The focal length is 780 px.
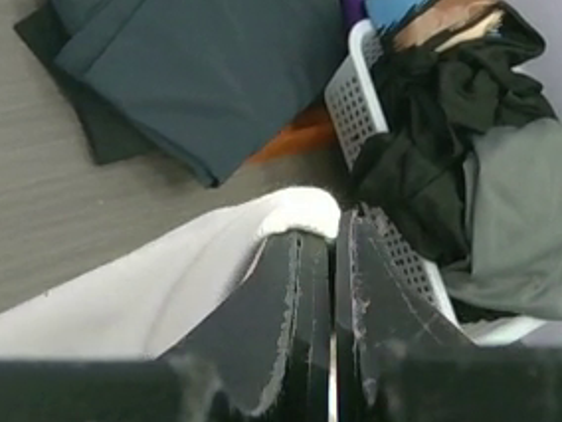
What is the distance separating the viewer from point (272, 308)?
9.5 centimetres

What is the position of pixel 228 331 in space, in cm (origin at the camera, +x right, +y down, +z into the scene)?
(-0.6, 1.3, 8.8)

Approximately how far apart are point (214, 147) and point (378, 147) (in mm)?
155

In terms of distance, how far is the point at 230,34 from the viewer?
769 mm

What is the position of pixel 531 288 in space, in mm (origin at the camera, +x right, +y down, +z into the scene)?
(250, 77, 770)

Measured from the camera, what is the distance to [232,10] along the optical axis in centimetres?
78.0

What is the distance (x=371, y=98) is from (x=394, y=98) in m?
0.02

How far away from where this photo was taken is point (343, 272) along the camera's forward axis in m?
0.11

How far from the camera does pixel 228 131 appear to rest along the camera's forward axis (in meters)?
0.73

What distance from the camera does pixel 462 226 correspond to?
713mm

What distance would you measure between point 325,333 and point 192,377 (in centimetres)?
5.4

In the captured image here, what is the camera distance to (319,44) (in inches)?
32.87

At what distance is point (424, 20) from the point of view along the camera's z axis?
754 mm

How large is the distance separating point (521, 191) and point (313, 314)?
2.196 ft

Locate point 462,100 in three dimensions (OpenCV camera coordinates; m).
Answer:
(0.172, -0.105, 0.721)

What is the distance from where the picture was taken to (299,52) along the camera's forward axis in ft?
2.67

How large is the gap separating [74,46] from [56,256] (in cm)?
19.0

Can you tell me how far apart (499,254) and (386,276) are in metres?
0.65
